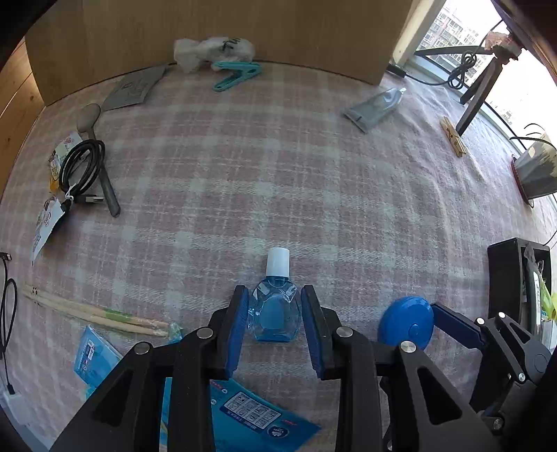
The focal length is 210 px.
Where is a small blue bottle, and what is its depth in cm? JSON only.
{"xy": [275, 313], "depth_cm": 10.5}
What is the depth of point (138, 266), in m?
0.121
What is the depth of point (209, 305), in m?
0.121
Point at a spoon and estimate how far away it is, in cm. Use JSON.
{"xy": [108, 189], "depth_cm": 12.7}
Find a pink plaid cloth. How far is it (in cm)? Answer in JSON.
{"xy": [313, 181], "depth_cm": 14.7}
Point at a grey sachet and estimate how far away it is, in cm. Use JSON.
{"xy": [136, 89], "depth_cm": 15.4}
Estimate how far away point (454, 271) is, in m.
0.143
